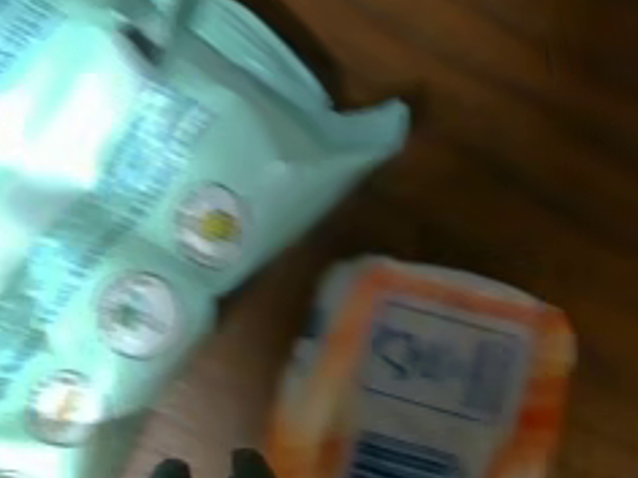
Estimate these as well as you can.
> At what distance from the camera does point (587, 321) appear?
Approx. 159 mm
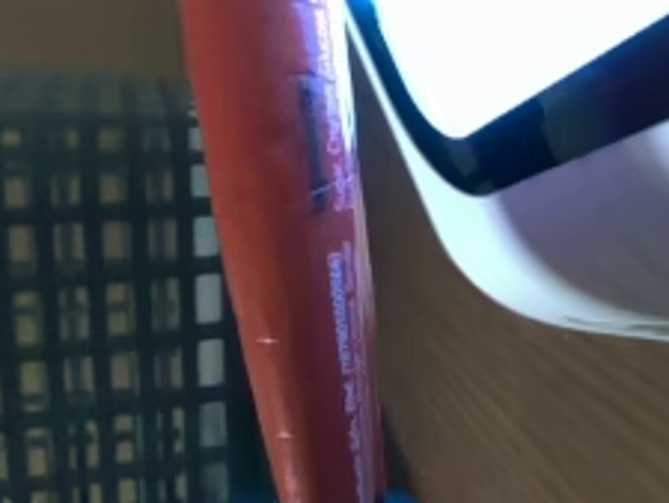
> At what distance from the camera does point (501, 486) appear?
Approx. 270 mm
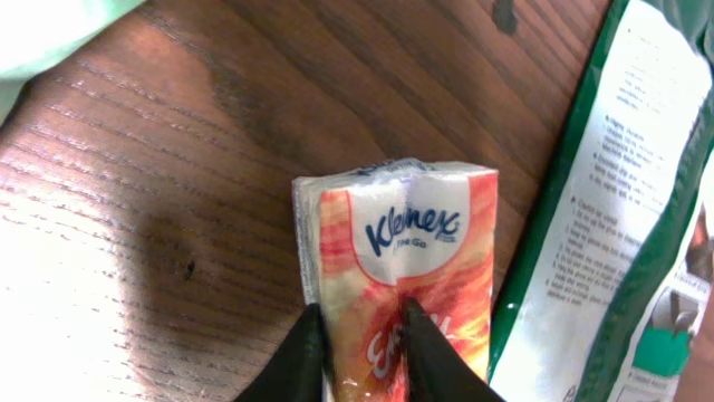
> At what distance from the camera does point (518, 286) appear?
Approx. 134 mm
